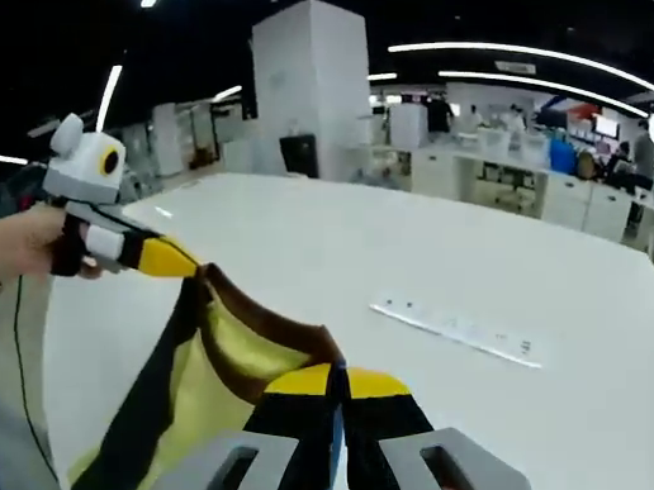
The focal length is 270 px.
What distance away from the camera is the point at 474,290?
420 mm

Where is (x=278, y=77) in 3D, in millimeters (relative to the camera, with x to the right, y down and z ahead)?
(-598, -1984, 2720)

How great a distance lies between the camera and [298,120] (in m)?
2.79

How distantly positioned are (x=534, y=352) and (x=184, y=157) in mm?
7929

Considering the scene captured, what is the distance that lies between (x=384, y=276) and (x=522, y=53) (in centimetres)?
601.8

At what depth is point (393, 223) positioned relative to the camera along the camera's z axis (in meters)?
0.71

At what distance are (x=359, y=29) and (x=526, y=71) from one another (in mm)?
4146

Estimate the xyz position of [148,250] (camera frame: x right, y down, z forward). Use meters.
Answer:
(-0.138, 0.003, 0.176)

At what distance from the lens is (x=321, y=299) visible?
0.45 m

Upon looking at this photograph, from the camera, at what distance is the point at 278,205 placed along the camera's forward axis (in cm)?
94.4

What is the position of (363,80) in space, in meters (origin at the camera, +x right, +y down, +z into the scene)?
(0.436, -2.098, 2.944)

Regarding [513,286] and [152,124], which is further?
[152,124]

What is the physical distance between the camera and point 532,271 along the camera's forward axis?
0.44 m

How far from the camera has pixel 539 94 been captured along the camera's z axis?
5088 millimetres

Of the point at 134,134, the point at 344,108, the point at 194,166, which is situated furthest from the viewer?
the point at 194,166

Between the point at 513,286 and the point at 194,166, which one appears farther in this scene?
the point at 194,166

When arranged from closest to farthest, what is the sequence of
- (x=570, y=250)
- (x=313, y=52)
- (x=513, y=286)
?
(x=513, y=286) < (x=570, y=250) < (x=313, y=52)

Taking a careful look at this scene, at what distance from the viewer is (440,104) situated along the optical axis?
3.44 m

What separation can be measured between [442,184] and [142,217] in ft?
7.02

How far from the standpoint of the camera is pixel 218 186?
1.38 metres

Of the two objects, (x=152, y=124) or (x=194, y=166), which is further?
(x=194, y=166)

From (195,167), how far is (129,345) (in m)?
7.57

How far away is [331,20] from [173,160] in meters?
5.77
